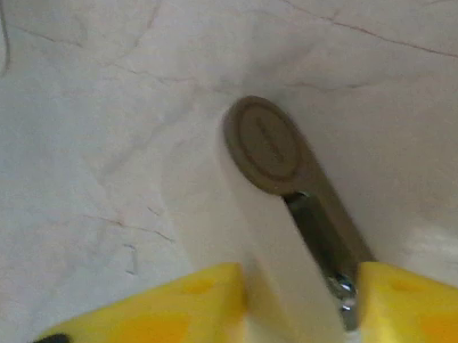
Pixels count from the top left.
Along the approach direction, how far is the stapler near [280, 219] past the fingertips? About 1.1 centimeters along the axis.
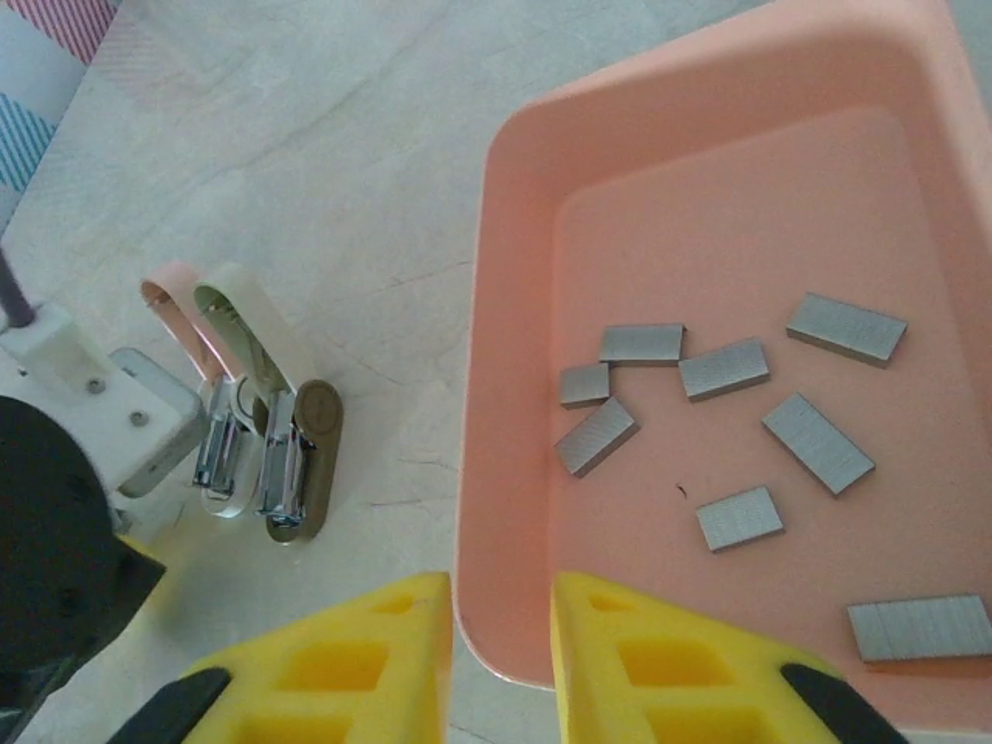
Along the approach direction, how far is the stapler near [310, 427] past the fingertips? About 14.1 centimeters along the axis.
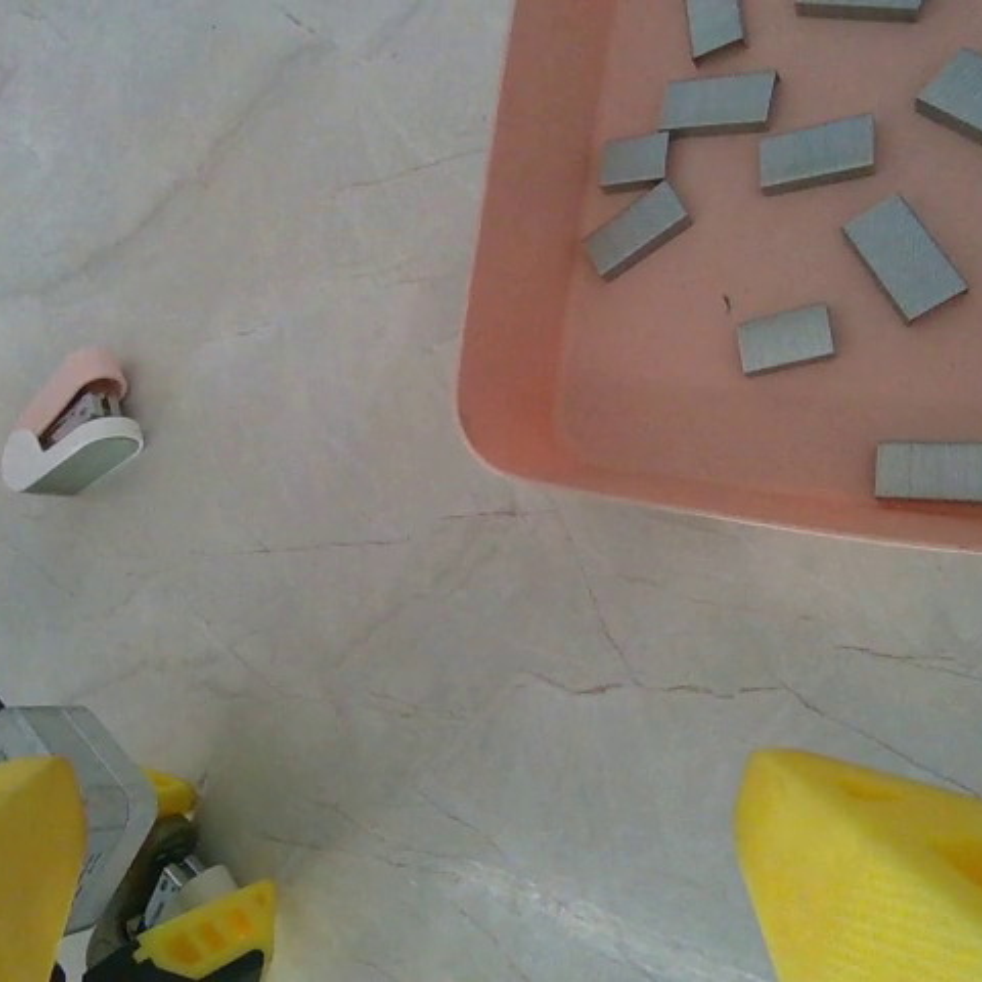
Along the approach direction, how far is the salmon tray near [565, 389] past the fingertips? About 14.5 centimeters along the axis.
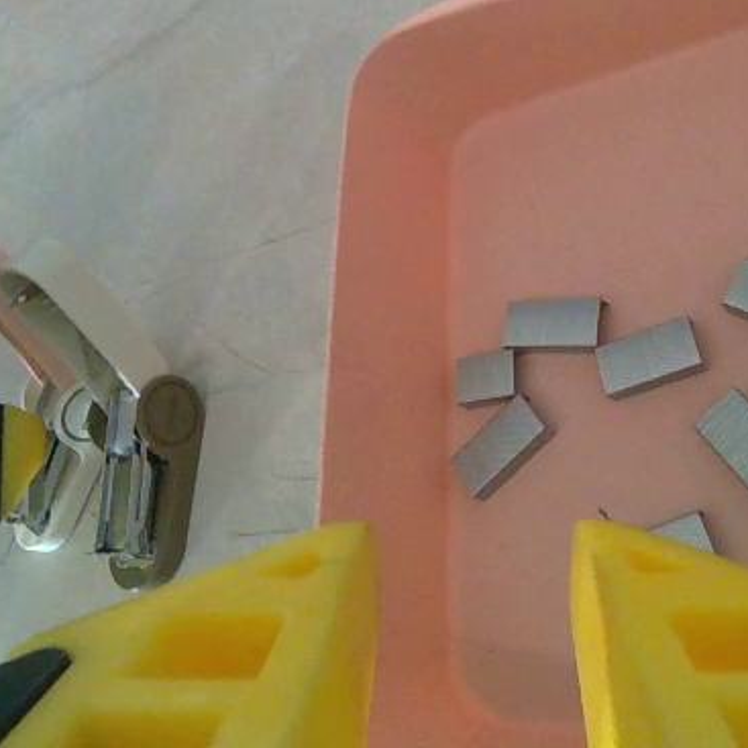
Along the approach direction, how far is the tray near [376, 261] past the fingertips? About 11.9 centimeters along the axis.
